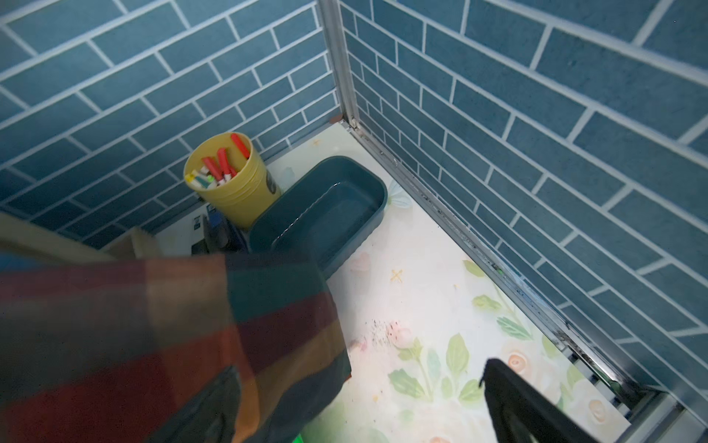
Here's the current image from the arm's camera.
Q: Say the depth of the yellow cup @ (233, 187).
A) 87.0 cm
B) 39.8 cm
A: B)
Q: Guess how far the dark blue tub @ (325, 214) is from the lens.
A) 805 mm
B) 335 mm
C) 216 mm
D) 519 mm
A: D)
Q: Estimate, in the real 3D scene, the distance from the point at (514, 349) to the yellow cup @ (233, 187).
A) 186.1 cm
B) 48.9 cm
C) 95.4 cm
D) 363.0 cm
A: B)
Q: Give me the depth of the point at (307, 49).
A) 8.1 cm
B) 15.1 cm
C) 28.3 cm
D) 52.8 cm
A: D)
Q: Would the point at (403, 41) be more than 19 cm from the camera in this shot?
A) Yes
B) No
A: A)
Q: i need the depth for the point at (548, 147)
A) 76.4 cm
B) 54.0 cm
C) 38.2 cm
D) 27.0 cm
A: D)
